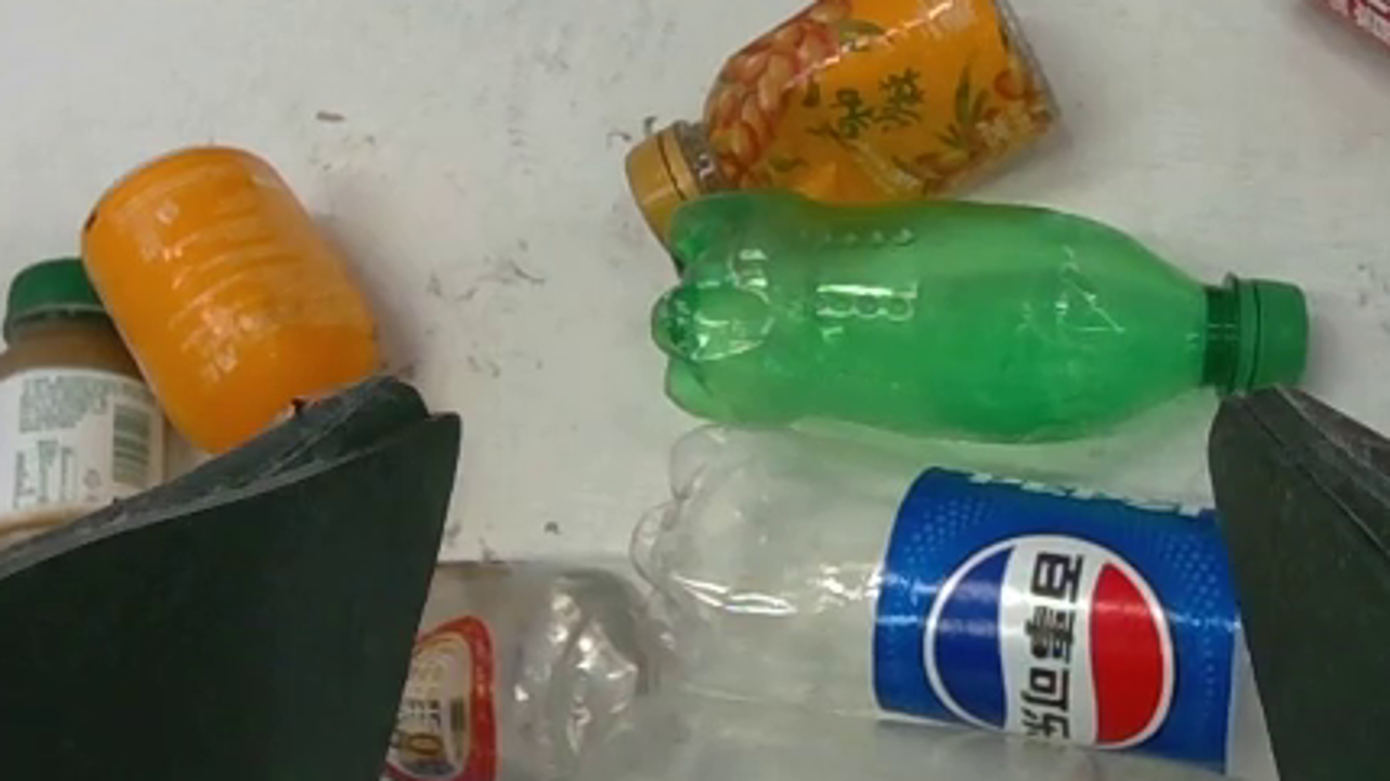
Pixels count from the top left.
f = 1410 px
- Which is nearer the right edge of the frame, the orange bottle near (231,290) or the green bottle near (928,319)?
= the green bottle
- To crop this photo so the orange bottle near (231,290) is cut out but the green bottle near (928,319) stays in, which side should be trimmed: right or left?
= left
